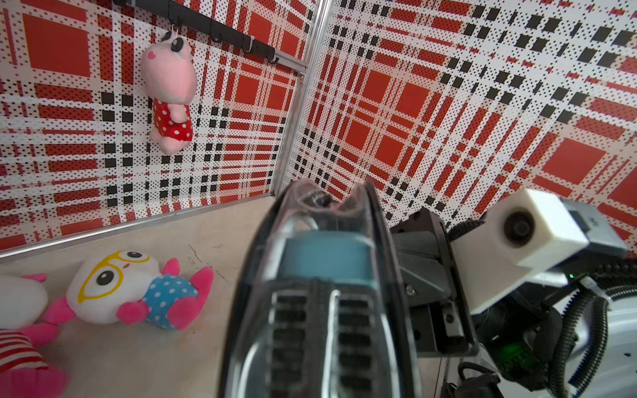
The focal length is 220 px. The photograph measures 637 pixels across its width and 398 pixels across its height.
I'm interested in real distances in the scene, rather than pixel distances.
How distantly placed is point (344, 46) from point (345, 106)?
6.54 inches

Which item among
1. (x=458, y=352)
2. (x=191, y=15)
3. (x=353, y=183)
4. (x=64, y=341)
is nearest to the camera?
(x=458, y=352)

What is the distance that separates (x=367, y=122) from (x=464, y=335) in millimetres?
629

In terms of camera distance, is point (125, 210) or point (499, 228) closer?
point (499, 228)

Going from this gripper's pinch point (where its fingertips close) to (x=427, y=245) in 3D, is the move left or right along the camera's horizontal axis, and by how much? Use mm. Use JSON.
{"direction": "right", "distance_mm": 79}

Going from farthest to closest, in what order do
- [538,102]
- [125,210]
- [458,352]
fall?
[125,210] > [538,102] > [458,352]

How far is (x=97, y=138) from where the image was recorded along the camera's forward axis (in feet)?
1.498

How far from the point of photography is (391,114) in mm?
653

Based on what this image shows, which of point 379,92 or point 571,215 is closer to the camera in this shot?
point 571,215

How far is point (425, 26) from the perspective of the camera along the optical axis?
567mm

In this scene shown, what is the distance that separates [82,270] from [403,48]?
31.74 inches

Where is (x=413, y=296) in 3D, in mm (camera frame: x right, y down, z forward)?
(62, 63, 151)

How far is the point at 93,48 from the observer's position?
38.7cm

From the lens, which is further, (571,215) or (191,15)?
(191,15)

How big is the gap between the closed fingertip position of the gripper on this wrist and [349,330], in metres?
0.045

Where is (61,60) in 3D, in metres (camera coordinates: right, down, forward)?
(-0.427, -0.210, 0.368)

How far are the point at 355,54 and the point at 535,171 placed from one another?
0.547m

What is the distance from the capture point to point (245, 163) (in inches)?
31.00

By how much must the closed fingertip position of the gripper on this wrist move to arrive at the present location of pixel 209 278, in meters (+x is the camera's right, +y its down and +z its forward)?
(-0.215, 0.096, 0.332)

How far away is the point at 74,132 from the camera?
426 millimetres

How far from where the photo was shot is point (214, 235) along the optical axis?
60.9cm

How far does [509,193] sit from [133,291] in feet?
2.550

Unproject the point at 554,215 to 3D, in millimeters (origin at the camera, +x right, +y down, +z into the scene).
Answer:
(117, 9, 112)

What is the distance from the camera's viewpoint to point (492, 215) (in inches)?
5.42

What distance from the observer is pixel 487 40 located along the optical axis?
1.657ft

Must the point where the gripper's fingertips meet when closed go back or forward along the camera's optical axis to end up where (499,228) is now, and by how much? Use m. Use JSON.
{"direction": "forward", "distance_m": 0.038}

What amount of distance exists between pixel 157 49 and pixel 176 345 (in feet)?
1.577
